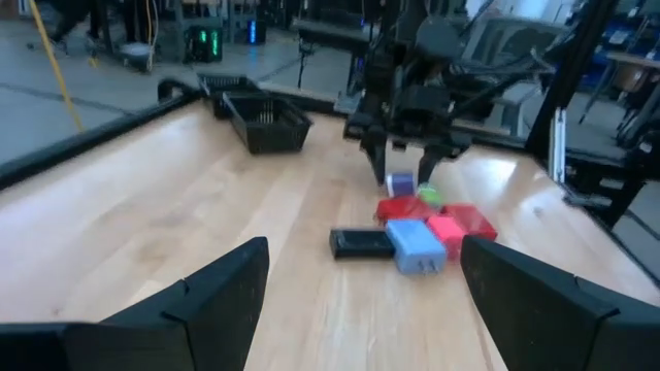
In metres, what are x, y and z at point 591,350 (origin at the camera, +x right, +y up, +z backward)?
(0.047, -0.029, -0.059)

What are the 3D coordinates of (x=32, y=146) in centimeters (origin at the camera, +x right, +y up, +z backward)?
(-184.9, 25.9, -203.3)

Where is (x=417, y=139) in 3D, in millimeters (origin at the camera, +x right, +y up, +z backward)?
(125, 73, -495)

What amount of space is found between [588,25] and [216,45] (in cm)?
477.9

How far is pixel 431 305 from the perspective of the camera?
307 mm

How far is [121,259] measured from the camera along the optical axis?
0.977 ft

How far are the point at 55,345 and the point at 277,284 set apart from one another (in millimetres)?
275

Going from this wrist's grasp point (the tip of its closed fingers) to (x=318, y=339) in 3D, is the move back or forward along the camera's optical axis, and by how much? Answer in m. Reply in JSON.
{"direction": "forward", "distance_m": 0.150}

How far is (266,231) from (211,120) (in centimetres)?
34.3

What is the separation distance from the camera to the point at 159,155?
1.543 feet

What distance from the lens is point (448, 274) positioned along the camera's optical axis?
348 mm

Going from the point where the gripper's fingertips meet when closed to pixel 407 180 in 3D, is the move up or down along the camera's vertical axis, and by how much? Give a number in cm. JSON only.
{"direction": "up", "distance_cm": 3.0}

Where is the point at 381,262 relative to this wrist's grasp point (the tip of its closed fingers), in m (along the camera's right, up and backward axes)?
(0.040, -0.058, -0.239)

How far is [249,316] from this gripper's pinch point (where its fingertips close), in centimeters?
4.2

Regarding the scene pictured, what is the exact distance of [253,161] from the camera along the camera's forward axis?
497 millimetres

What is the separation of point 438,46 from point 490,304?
43.1cm

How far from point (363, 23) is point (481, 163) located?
772 millimetres

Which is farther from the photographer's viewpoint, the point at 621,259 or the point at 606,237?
the point at 606,237

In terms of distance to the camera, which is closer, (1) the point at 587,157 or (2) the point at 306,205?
(2) the point at 306,205

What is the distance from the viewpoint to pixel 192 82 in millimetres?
681

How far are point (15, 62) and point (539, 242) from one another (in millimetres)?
4725

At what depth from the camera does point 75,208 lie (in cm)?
34.5

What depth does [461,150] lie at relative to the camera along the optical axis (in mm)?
504

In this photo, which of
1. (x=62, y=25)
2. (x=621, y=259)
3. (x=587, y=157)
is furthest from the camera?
(x=62, y=25)

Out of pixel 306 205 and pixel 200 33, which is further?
pixel 200 33

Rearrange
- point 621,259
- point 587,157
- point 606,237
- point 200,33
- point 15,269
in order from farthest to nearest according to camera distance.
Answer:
point 200,33 > point 587,157 > point 606,237 > point 621,259 > point 15,269

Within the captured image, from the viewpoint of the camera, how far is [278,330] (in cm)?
26.2
